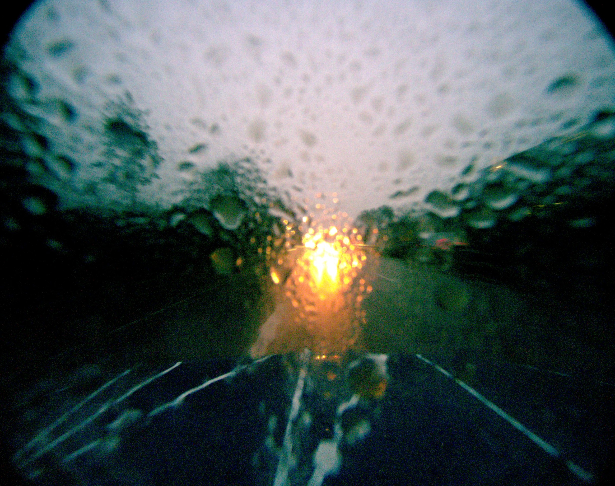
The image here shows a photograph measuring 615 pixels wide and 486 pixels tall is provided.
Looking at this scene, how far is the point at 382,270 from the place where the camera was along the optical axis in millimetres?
12460

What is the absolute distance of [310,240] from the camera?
3.84 m

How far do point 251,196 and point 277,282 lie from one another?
3146 centimetres

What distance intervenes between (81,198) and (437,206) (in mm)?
52578

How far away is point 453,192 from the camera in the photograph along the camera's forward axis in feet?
142

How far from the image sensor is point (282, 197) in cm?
6835

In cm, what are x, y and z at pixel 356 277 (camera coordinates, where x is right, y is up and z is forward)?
(221, -147, 1001)

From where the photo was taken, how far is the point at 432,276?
9.93m

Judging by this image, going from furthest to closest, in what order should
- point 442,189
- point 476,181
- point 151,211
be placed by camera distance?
1. point 476,181
2. point 442,189
3. point 151,211

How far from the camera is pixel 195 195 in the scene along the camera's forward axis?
30339mm

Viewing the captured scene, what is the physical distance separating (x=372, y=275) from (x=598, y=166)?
30.5 m

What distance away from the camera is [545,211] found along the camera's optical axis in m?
28.8

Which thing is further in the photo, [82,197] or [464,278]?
[82,197]

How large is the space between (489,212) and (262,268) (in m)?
36.0

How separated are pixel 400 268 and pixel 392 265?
4.76ft

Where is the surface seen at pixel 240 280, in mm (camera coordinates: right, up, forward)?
(-3345, -1737, 10674)

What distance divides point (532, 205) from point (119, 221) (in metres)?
41.1

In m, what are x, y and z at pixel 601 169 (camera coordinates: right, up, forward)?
(28.53, 7.37, 21.06)

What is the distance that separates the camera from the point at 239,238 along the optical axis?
38.9 meters

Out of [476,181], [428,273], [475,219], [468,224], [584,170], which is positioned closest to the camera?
[428,273]

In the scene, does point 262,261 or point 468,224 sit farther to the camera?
point 468,224

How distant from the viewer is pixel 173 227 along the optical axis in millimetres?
17679

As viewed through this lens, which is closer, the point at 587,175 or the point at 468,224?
the point at 587,175
